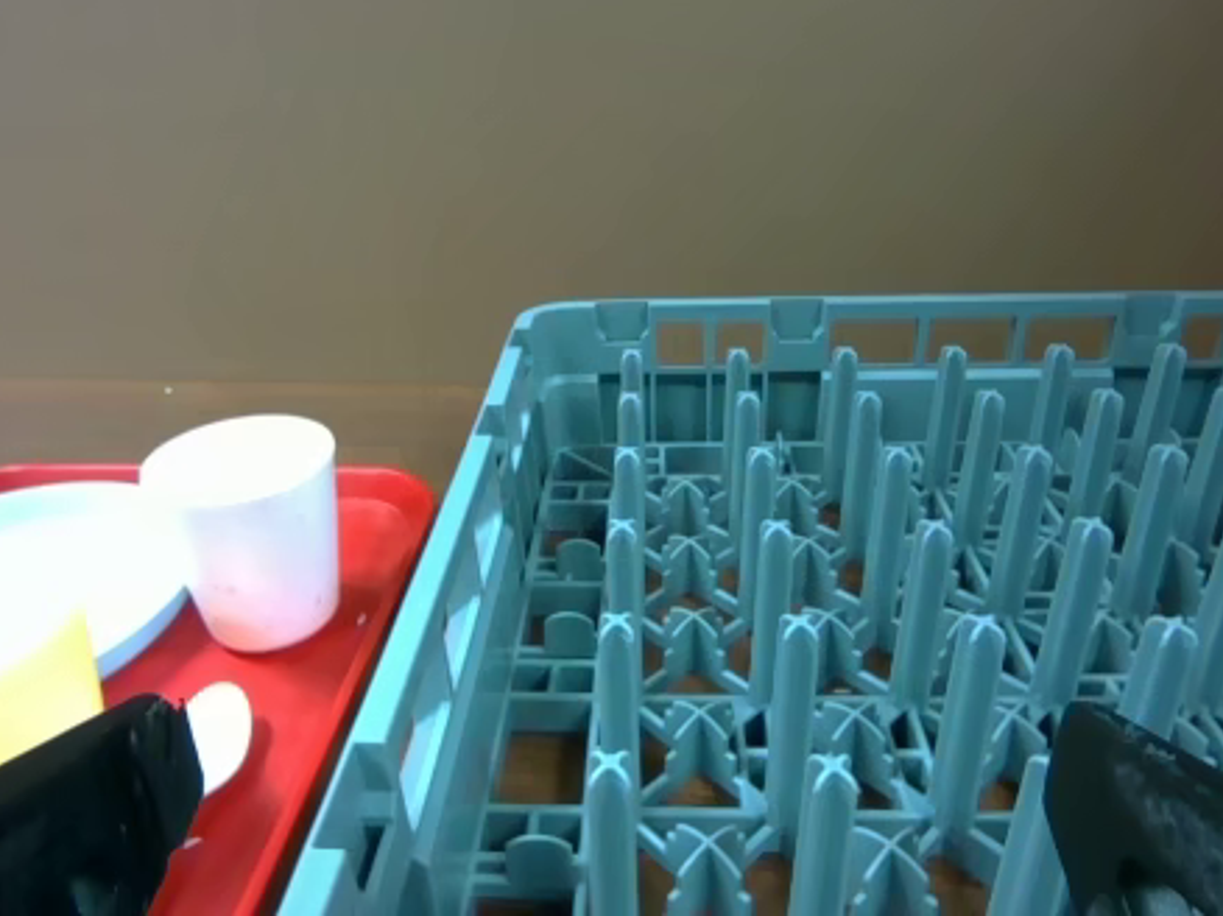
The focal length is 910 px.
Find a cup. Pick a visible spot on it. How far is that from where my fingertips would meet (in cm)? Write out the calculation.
Where the fingertips would meet: at (612, 742), depth ≈ 9.5 cm
Cup: at (241, 473), depth ≈ 37.2 cm
Forward = object depth - fingertip depth = 37.2 - 9.5 = 27.7 cm
Right of the fingertips ≈ -15.3 cm
Down from the fingertips ≈ -0.9 cm
Distance = √(forward² + right² + down²) = √(27.7² + (-15.3)² + (-0.9)²) = 31.7 cm
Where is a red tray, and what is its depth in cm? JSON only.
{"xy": [302, 682], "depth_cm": 36.6}
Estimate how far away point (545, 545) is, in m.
0.44
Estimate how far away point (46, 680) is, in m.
0.26
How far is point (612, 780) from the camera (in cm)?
23.0
